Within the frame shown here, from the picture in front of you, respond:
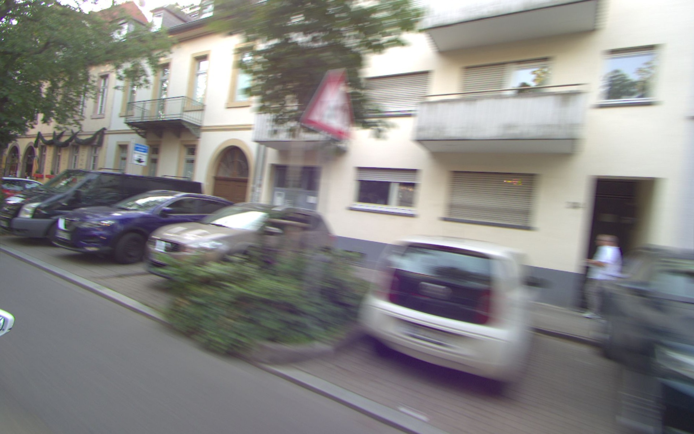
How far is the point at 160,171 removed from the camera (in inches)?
651

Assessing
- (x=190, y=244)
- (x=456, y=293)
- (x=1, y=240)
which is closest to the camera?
(x=456, y=293)

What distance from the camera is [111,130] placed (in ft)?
62.8

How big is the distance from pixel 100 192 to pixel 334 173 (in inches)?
268

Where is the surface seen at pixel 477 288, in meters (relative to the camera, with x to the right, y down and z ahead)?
(1.25, 0.58, 3.46)

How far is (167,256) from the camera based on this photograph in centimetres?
568

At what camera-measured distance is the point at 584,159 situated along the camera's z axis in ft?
26.5

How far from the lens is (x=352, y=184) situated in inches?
443

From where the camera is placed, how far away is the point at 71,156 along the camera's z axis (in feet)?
71.5

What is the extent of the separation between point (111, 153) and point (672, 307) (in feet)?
73.9

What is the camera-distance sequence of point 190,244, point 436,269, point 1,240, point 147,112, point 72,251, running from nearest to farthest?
point 436,269 → point 190,244 → point 72,251 → point 1,240 → point 147,112

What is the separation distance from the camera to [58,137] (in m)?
22.5

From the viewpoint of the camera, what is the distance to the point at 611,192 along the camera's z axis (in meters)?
10.1

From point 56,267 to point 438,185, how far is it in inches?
345

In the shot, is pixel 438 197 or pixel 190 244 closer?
pixel 190 244

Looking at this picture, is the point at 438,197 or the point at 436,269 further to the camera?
the point at 438,197

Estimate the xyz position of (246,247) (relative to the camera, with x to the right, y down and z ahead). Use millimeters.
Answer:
(-1560, 300, 5454)

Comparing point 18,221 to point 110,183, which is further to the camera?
point 110,183

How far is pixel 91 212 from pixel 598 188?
42.3 ft

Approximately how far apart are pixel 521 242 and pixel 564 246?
2.90 feet

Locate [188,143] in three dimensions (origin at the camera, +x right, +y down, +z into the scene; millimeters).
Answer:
(-6938, -3493, 15494)

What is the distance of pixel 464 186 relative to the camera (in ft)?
31.1

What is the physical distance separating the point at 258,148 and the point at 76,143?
1428cm
